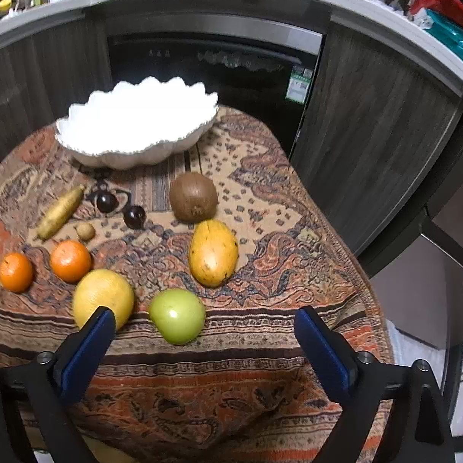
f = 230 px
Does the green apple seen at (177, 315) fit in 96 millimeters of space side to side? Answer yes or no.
Yes

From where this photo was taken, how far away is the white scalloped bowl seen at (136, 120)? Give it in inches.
16.3

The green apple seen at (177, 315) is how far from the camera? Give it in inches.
7.1

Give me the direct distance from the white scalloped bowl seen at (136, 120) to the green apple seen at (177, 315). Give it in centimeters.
39.8

